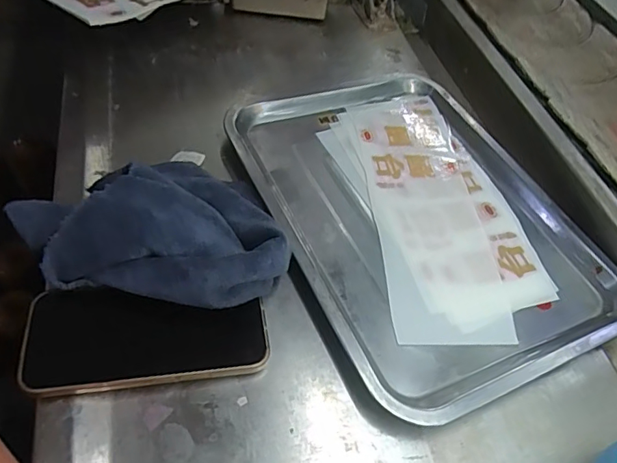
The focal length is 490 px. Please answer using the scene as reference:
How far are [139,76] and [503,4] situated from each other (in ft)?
1.76

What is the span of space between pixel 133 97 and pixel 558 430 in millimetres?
495

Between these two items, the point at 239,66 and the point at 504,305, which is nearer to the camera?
the point at 504,305

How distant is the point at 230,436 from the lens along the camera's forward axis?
1.043 ft

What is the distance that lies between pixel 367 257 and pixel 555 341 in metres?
0.16

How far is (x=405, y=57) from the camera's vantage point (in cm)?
65.4

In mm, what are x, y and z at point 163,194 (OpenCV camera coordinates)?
(-104, -26, 352)

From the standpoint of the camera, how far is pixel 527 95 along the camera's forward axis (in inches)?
21.81

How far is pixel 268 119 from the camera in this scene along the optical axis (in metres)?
0.52

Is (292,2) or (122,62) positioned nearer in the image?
(122,62)

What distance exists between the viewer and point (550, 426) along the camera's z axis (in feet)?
1.15

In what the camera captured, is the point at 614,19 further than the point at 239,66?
Yes

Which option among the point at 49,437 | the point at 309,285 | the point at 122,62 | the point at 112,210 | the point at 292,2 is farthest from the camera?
the point at 292,2

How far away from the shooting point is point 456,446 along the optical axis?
1.102ft

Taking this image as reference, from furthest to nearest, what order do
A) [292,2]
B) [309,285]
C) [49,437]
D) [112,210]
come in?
[292,2] → [309,285] → [112,210] → [49,437]

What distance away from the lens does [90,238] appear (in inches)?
13.06

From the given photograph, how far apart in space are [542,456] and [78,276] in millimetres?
342

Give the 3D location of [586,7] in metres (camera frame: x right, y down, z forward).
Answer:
(0.414, -0.333, 0.737)

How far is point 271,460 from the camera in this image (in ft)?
1.02

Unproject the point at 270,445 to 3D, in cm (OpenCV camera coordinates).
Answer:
(-2.5, 13.8, 31.8)

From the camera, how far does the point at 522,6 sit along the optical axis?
0.73m

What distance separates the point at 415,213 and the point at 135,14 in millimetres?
332

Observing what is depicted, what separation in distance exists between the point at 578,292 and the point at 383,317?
0.18 m
